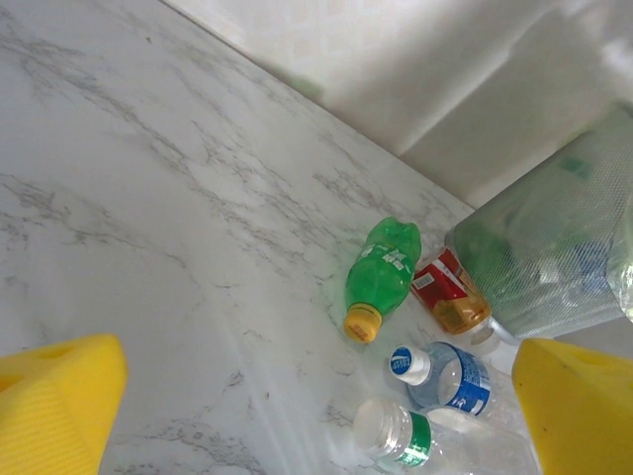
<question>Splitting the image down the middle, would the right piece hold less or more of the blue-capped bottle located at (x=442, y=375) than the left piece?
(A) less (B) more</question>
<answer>(B)</answer>
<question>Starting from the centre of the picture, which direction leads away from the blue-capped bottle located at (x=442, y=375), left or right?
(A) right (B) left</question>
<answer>(B)</answer>
